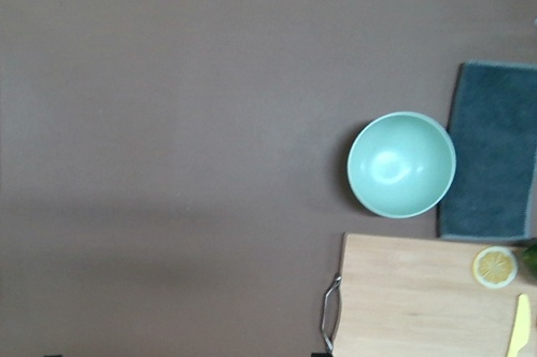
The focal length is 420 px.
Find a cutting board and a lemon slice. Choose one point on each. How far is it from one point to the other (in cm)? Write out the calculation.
Cutting board: at (423, 336), depth ≈ 58.6 cm
Lemon slice: at (495, 266), depth ≈ 56.7 cm
Difference in the image plane ≈ 13.6 cm
Depth difference = 58.6 - 56.7 = 1.9 cm
Total distance = √(difference in the image plane² + depth difference²) = √(13.6² + 1.9²) = 13.7 cm
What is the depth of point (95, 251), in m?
0.619
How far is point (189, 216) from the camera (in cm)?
60.4
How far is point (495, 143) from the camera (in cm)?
56.1
